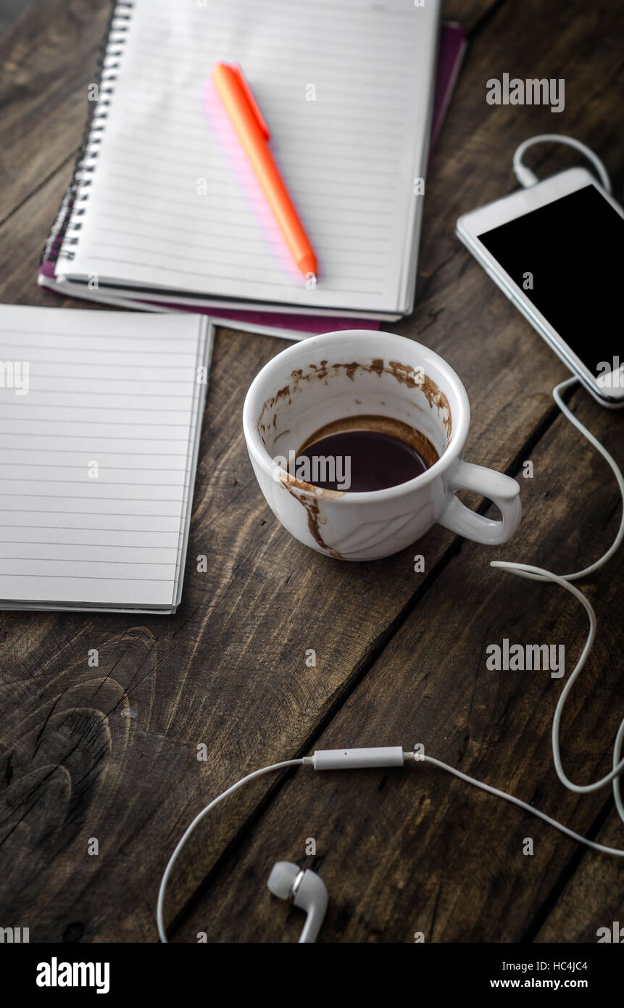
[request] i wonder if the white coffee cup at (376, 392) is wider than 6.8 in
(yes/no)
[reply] No.
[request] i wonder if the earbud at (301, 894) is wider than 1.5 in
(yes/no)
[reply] No.
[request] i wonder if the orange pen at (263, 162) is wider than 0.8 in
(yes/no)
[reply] No.
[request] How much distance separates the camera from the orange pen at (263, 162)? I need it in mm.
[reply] 511
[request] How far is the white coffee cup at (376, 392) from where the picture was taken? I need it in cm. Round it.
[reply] 43
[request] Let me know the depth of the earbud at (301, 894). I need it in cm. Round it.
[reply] 38
